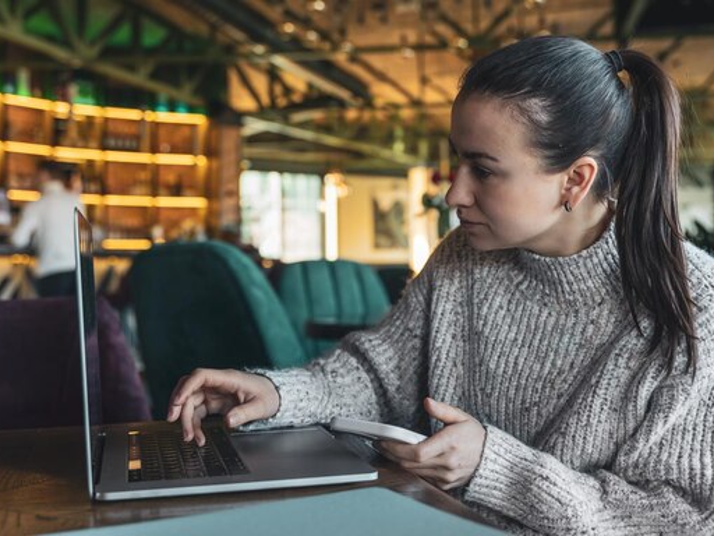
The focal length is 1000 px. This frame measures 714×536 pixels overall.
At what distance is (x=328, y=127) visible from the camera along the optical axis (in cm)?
1695

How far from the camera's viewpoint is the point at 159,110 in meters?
11.8

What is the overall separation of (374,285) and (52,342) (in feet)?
9.56

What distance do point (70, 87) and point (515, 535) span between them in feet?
29.6

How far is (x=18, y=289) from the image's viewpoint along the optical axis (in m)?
8.97

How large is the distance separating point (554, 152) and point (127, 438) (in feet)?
1.96

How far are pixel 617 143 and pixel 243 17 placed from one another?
8658 millimetres

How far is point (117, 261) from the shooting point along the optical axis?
10.4m

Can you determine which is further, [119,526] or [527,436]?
[527,436]

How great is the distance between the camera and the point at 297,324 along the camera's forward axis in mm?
4015

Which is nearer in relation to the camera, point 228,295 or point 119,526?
point 119,526

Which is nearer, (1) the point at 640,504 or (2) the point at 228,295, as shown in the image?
(1) the point at 640,504

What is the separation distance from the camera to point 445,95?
47.1ft

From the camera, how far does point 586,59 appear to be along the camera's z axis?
3.97ft

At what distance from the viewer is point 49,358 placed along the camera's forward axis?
1733 mm

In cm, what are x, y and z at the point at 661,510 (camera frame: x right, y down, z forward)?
(32, 26, 106)

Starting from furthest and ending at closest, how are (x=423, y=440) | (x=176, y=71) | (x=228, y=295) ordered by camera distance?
(x=176, y=71), (x=228, y=295), (x=423, y=440)

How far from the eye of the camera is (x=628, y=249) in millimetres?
1185

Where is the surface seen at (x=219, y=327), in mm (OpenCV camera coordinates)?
(-305, 132, 2237)

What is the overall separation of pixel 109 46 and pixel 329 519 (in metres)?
10.8

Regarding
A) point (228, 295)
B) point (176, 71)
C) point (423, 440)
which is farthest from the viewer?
point (176, 71)

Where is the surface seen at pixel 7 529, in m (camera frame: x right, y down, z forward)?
(-0.28, 0.21, 0.80)

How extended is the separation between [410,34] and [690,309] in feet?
33.7
